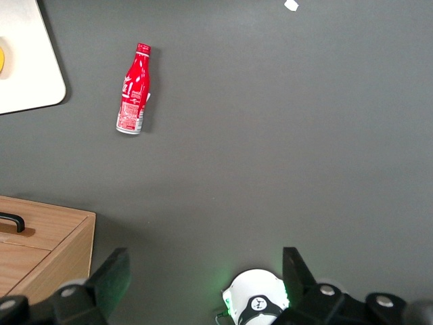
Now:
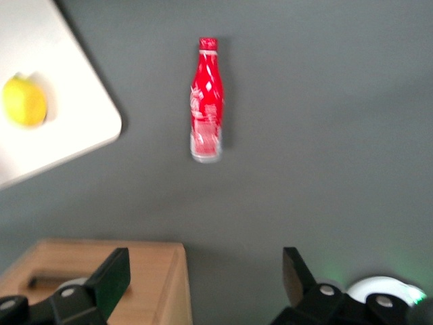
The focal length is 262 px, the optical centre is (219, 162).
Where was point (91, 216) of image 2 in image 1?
[17, 170]
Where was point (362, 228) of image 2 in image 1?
[245, 220]
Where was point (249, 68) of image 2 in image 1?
[171, 74]
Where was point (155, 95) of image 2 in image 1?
[98, 77]
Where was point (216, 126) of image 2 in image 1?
[139, 109]
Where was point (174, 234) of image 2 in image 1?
[89, 200]
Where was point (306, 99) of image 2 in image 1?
[209, 106]
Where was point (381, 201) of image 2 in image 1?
[260, 199]
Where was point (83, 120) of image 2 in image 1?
[33, 83]
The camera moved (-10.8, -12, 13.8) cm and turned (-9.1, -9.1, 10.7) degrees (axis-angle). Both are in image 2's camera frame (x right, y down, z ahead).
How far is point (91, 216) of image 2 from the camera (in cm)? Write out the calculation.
In image 1: (17, 170)
Lens distortion: small
Without the rotation = (17, 170) rotated by (9.1, 9.1, -10.7) degrees = (78, 160)
Parallax in y = 160 - 216 = -56 px
Pixels from centre = 160 - 162 = -2 px
Depth = (focal length × move down - pixels from centre × move ahead) / parallax = (262 × (-12) - (-2) × 13.8) / (-56) = (-3144 - (-27.6)) / (-56) = -3116.4 / (-56) = 55.6 cm
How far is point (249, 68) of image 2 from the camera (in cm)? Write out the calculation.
In image 1: (171, 74)
Lens distortion: small
Without the rotation = (171, 74) rotated by (9.1, 9.1, -10.7) degrees = (191, 35)
Parallax in x = 191 - 249 = -58 px
Pixels from centre = 191 - 219 = -28 px
Depth = (focal length × move right - pixels from centre × move ahead) / parallax = (262 × (-10.8) - (-28) × 13.8) / (-58) = (-2829.6 - (-386.4)) / (-58) = -2443.2 / (-58) = 42.1 cm
